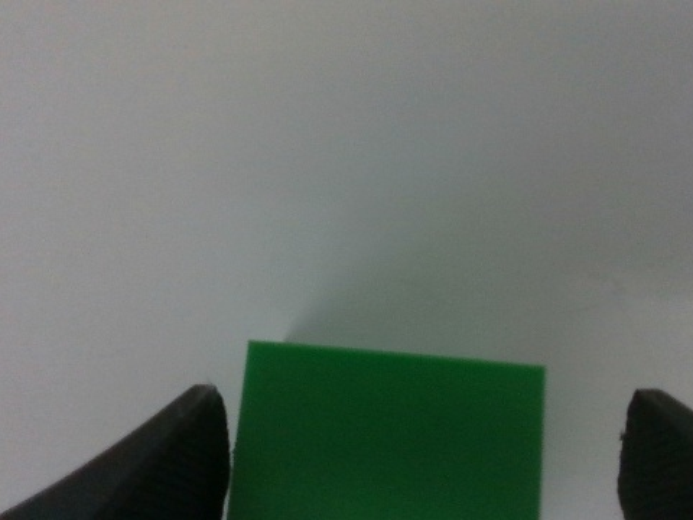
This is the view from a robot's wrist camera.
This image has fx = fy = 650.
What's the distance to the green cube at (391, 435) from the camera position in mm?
107
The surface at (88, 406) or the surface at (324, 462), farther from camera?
surface at (88, 406)
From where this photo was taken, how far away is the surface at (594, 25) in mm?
164
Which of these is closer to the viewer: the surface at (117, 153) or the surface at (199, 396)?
surface at (199, 396)
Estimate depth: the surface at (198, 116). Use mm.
161
